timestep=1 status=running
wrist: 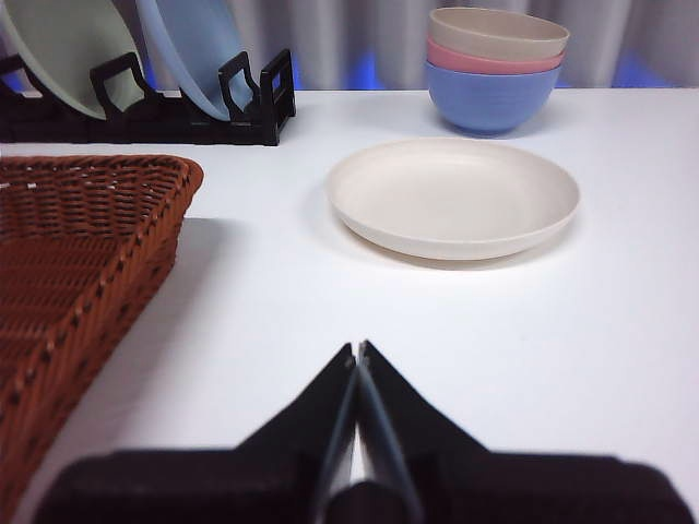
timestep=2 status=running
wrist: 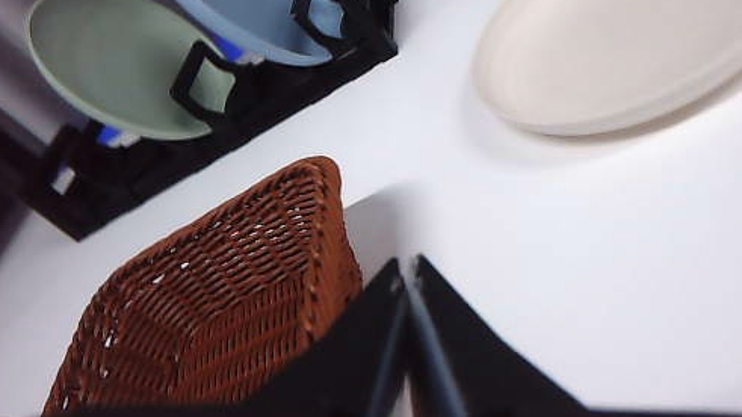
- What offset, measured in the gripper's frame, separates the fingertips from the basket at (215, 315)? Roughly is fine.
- Roughly 0.12 metres to the left, 0.19 metres down and 0.26 metres forward.
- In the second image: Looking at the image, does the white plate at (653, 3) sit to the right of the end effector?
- Yep.
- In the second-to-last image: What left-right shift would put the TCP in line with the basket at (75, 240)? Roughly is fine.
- My estimate is 0.21 metres to the left.
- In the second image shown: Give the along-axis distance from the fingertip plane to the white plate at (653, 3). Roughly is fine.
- 0.30 metres or so.
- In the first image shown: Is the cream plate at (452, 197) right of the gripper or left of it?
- That's right.
